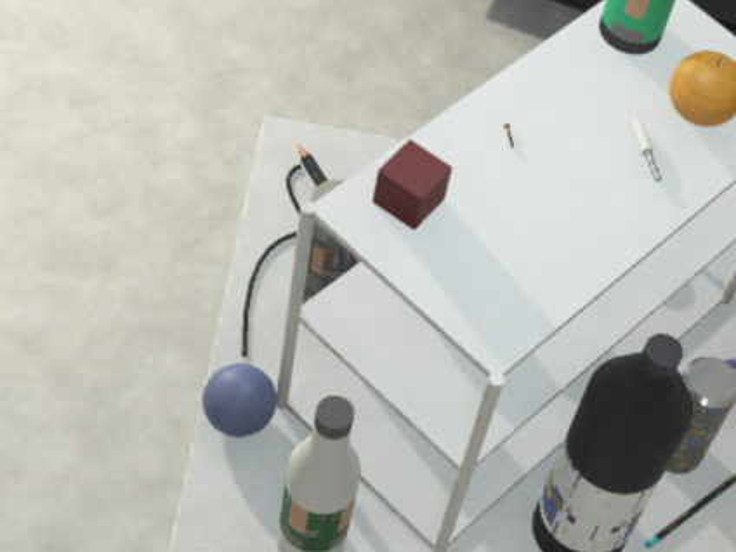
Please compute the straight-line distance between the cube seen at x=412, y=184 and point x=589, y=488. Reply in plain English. My estimate is 0.3 m.
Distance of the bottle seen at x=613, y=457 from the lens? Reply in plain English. About 1.3 m from the camera.
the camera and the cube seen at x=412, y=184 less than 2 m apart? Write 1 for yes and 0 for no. 1
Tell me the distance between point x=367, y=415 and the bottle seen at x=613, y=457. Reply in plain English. ~0.3 m
